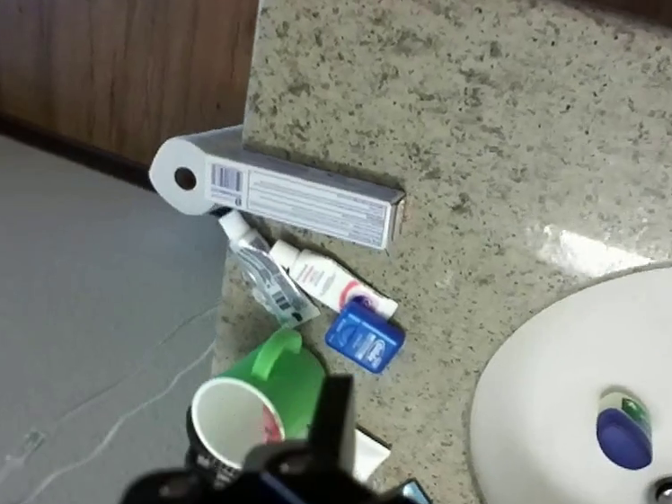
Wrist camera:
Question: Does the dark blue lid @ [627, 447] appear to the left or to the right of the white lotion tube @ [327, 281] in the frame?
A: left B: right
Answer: B

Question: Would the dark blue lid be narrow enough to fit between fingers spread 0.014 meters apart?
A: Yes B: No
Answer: B

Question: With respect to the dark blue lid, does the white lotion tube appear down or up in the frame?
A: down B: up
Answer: B

